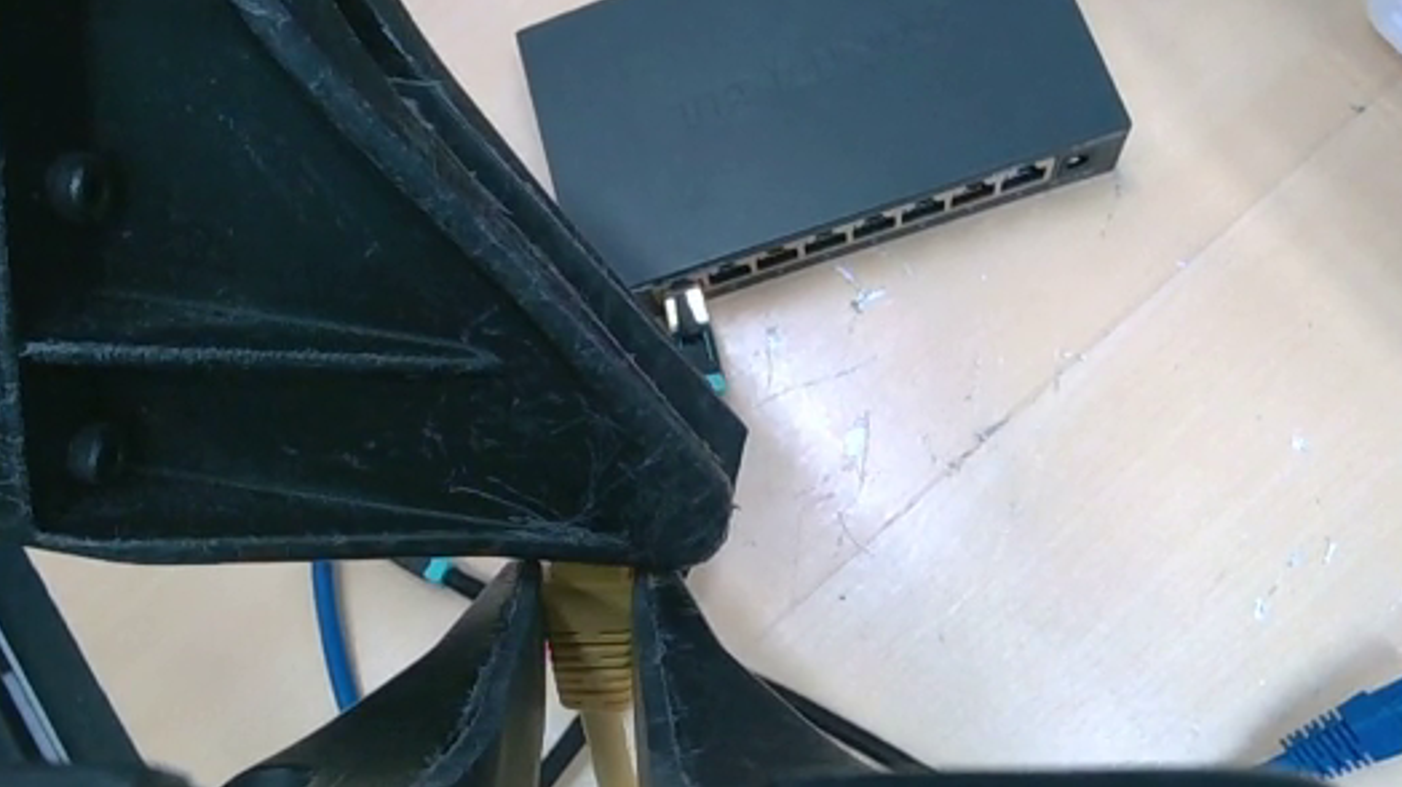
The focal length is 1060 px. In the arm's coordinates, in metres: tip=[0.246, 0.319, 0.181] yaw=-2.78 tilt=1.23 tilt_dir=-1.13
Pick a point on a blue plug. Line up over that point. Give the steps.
Blue plug: at (1376, 726)
Spot straight below the gripper: (591, 583)
Offset right in the image ≈ 0.146 m
Offset up in the image ≈ -0.013 m
Image right, in the arm's axes = (cos(yaw), sin(yaw)) = (cos(-2.78), sin(-2.78)) = (-0.935, -0.354)
Image up, in the arm's axes = (-sin(yaw), cos(yaw)) = (0.354, -0.935)
Move = offset right * image right + offset up * image up = 0.146 * (-0.935, -0.354) + (-0.013) * (0.354, -0.935) = (-0.141, -0.040) m
Target = tip + move = (0.246, 0.319) + (-0.141, -0.040) = (0.105, 0.279) m
Distance to move = sqrt((-0.141)^2 + (-0.040)^2) = 0.147 m
Lined up before the move (within 0.02 m)? 0.147 >= 0.02, so no
